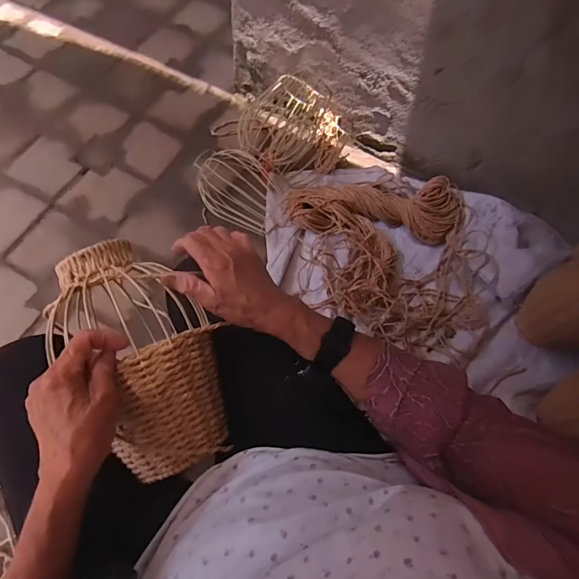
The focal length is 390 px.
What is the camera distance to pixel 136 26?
4.597ft

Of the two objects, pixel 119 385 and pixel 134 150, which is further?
pixel 134 150

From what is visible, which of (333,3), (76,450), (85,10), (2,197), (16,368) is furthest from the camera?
(85,10)

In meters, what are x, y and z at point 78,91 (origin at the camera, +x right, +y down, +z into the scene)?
(-0.700, -0.654, 1.251)

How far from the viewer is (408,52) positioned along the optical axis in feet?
3.13

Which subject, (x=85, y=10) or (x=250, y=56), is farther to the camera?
(x=85, y=10)

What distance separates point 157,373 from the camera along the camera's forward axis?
1.233 feet

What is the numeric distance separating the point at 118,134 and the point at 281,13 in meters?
0.60

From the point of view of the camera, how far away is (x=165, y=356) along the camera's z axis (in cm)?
38.0

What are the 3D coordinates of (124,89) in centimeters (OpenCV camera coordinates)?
(-58.7, -70.8, 134.7)

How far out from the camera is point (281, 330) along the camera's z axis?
15.55 inches

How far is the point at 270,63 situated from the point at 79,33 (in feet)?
2.60

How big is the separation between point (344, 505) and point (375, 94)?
1.08 meters

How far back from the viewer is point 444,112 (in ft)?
3.57

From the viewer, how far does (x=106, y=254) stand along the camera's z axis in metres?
0.41

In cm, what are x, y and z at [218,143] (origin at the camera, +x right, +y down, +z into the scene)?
(-23.4, -47.1, 125.0)

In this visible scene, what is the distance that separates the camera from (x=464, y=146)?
3.666ft

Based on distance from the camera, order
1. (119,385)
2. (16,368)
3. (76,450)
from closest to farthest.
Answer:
(76,450)
(119,385)
(16,368)

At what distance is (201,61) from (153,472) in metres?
1.43

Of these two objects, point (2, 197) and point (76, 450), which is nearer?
point (76, 450)

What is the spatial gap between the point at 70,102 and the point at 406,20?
3.365 feet

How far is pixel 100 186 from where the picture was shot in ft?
3.70

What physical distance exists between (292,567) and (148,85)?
4.941ft
